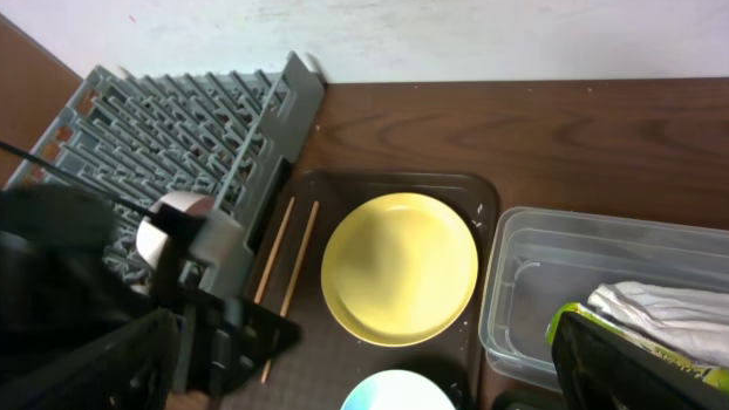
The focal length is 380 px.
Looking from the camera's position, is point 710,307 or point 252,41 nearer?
point 710,307

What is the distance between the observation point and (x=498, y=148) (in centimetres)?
49.9

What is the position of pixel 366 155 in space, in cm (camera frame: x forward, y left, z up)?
(56.5, -0.2, 7.4)

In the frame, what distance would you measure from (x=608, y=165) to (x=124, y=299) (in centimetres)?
49.2

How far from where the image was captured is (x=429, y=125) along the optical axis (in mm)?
552

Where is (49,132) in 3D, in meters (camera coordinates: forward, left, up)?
(0.697, 0.587, 0.135)

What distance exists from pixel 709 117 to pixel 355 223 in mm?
425

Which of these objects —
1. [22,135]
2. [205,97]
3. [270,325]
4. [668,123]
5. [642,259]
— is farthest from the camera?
[22,135]

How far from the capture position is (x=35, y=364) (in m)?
0.206

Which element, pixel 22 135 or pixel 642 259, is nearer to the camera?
pixel 642 259

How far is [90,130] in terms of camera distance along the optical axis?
72.4cm

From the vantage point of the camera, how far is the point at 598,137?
0.462 metres

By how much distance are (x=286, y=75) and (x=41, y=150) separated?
1.646 feet

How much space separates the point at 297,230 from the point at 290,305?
0.345 ft

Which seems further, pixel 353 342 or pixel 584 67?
pixel 584 67

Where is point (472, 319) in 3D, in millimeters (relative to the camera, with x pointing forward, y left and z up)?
(406, -115, -122)

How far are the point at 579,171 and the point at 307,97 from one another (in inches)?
16.02

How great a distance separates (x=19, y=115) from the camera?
808 millimetres

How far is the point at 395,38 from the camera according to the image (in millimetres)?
537

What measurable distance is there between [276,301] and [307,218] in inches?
4.76

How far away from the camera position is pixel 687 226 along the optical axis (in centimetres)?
36.8

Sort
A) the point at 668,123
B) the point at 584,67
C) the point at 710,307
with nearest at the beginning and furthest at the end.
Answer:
the point at 710,307 < the point at 668,123 < the point at 584,67

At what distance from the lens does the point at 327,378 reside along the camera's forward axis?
1.399ft
